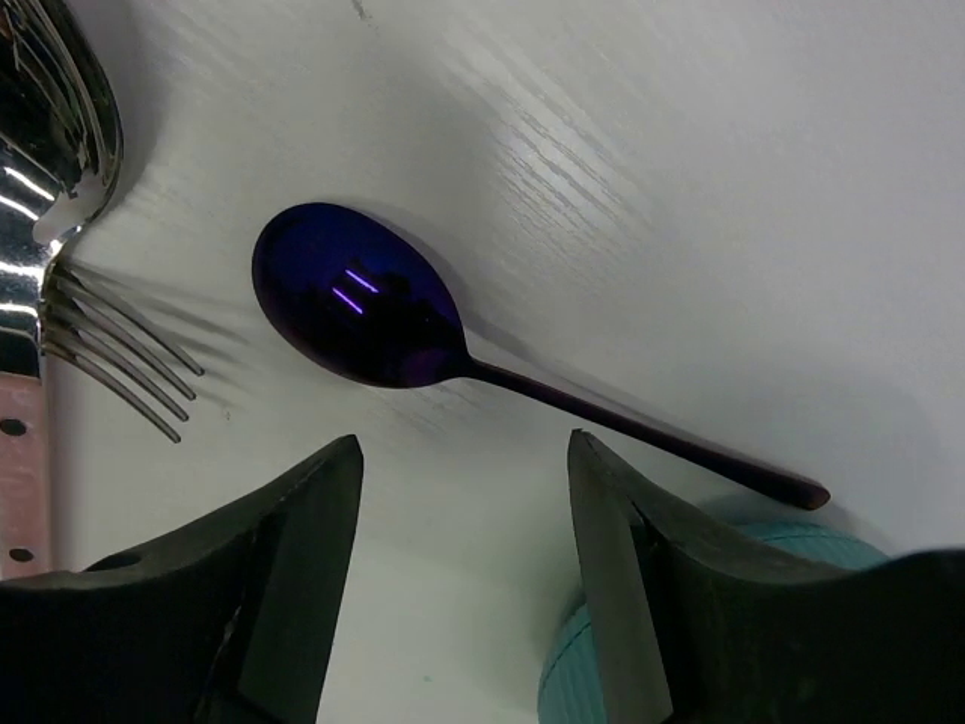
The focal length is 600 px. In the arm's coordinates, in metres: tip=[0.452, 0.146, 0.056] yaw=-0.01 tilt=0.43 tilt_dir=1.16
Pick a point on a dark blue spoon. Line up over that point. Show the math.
Dark blue spoon: pixel (355, 309)
Where the gripper would land: (452, 393)
Error right in the picture ~ -0.023 m
Error up in the picture ~ 0.032 m
Picture right, in the arm's axes = (cos(yaw), sin(yaw)) = (cos(-0.01), sin(-0.01)) = (1.000, -0.010)
Picture up, in the arm's axes = (-sin(yaw), cos(yaw)) = (0.010, 1.000)
Move = error right * picture right + error up * picture up = -0.023 * (1.000, -0.010) + 0.032 * (0.010, 1.000) = (-0.023, 0.032) m
New position = tip + move = (0.452, 0.146) + (-0.023, 0.032) = (0.429, 0.178) m
Distance to move = sqrt((-0.023)**2 + 0.032**2) = 0.039 m
Lined up before the move (within 0.02 m)? 0.039 >= 0.02, so no
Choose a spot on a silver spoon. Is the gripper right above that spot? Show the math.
Silver spoon: pixel (45, 121)
Where the gripper would land: (452, 393)
Error right in the picture ~ -0.073 m
Error up in the picture ~ 0.077 m
Picture right, in the arm's axes = (cos(yaw), sin(yaw)) = (cos(-0.01), sin(-0.01)) = (1.000, -0.010)
Picture up, in the arm's axes = (-sin(yaw), cos(yaw)) = (0.010, 1.000)
Move = error right * picture right + error up * picture up = -0.073 * (1.000, -0.010) + 0.077 * (0.010, 1.000) = (-0.072, 0.078) m
New position = tip + move = (0.452, 0.146) + (-0.072, 0.078) = (0.380, 0.224) m
Distance to move = sqrt((-0.072)**2 + 0.078**2) = 0.106 m
Lined up (within 0.02 m)? 0.106 >= 0.02, so no
